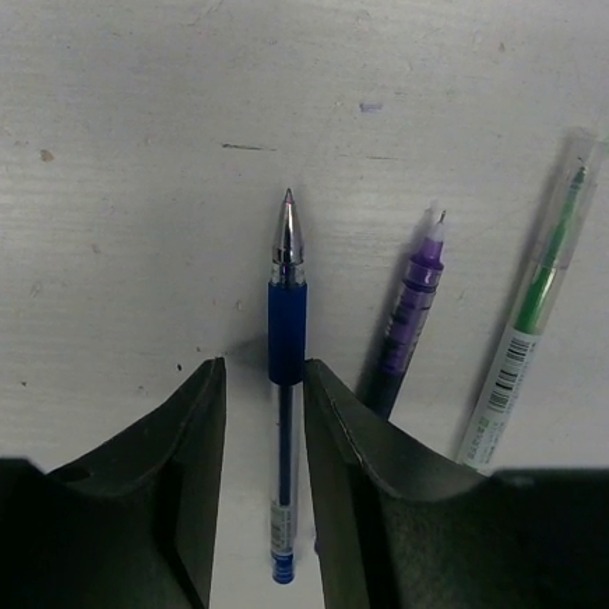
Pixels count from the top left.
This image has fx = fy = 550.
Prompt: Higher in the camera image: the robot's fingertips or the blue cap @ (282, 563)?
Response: The robot's fingertips.

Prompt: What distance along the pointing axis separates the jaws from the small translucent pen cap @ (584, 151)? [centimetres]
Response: 3.4 cm.

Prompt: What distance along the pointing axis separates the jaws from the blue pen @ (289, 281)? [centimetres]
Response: 1.1 cm.

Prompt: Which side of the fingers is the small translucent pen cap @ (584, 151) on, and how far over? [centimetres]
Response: Right: 8.3 cm.

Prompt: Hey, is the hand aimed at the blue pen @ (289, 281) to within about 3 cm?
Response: Yes.

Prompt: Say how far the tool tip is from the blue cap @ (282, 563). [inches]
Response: 3.5 in.

